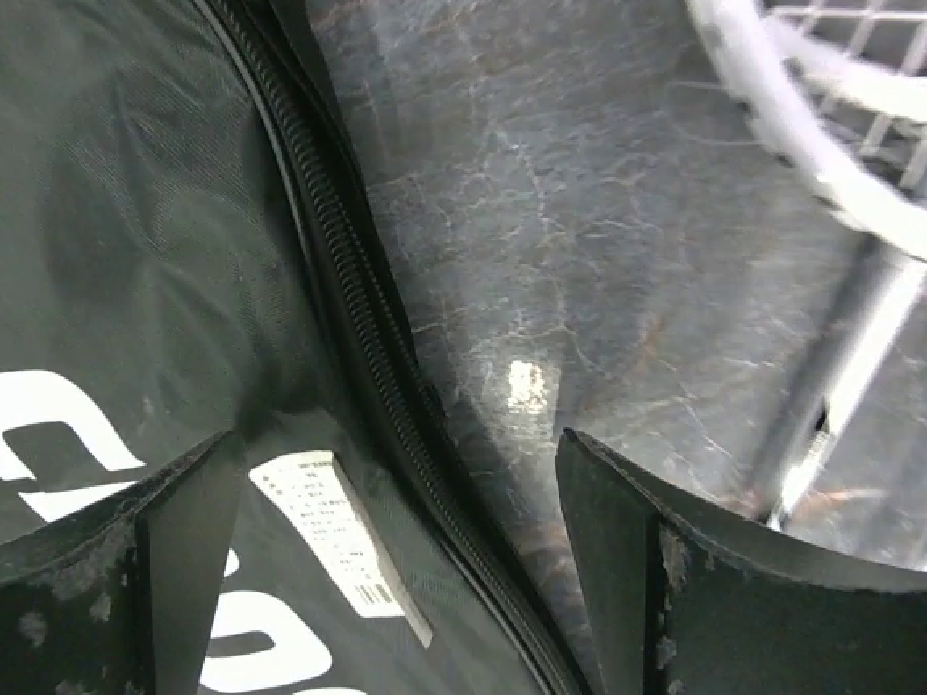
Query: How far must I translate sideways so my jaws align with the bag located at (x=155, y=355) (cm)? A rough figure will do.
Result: left 6 cm
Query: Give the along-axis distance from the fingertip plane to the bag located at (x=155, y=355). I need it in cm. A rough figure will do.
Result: around 2 cm
